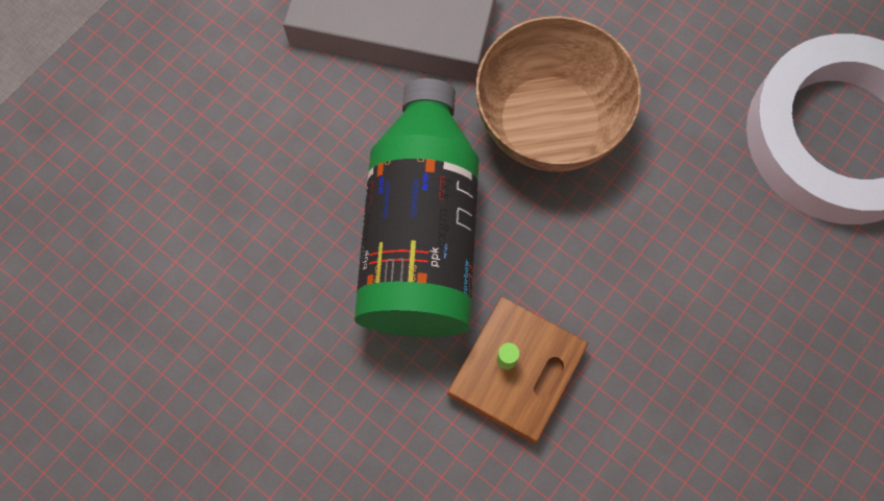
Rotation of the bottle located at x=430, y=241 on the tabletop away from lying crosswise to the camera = 86 degrees
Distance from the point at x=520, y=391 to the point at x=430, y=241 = 10 centimetres
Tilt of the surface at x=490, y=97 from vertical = 28 degrees
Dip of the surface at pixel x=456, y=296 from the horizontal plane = 48 degrees
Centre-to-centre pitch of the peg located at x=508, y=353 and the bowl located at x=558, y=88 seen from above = 15 centimetres
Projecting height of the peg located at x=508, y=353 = 2 centimetres
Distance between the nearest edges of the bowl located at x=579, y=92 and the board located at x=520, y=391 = 7 centimetres
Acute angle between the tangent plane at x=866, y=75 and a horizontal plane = 90 degrees
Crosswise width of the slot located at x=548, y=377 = 1 centimetre
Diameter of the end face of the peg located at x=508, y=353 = 1 centimetre
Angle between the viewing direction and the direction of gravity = 18 degrees
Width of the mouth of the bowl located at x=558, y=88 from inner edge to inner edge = 9 centimetres
